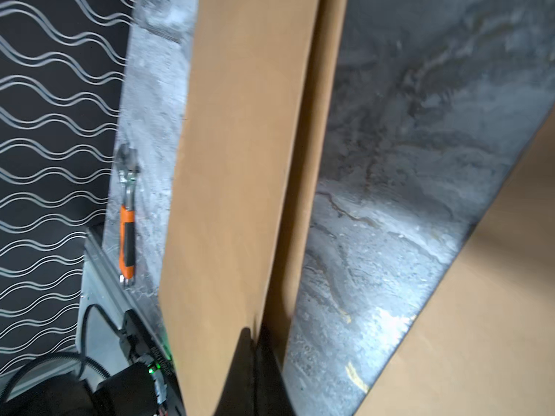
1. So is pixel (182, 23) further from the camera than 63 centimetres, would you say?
No
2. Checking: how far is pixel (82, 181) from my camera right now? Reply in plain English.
Along the camera's viewing axis, pixel (82, 181) is 41.7 centimetres out.
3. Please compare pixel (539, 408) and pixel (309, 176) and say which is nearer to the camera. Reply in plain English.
Comparing pixel (539, 408) with pixel (309, 176), the nearer to the camera is pixel (309, 176).
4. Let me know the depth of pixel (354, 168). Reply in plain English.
The camera is separated from pixel (354, 168) by 16.9 centimetres.
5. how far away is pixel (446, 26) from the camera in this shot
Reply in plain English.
The distance from the camera to pixel (446, 26) is 13.8 centimetres.
